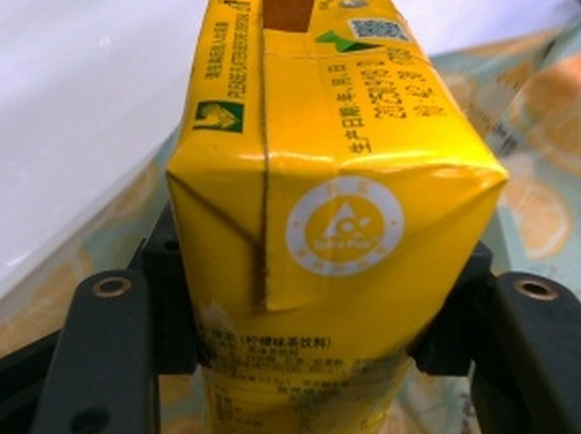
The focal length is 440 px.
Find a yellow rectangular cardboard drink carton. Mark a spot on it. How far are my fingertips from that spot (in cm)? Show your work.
Where the fingertips would meet: at (290, 219), depth ≈ 11.4 cm
Yellow rectangular cardboard drink carton: at (337, 176), depth ≈ 5.4 cm
Ahead = object depth - fingertip depth = 5.4 - 11.4 = -6.0 cm
Right of the fingertips ≈ 0.1 cm
Down from the fingertips ≈ -0.9 cm
Total distance = sqrt(ahead^2 + right^2 + down^2) = sqrt((-6.0)^2 + 0.1^2 + (-0.9)^2) = 6.1 cm
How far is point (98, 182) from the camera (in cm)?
21.4
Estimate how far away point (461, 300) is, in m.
0.077
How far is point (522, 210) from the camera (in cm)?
15.9
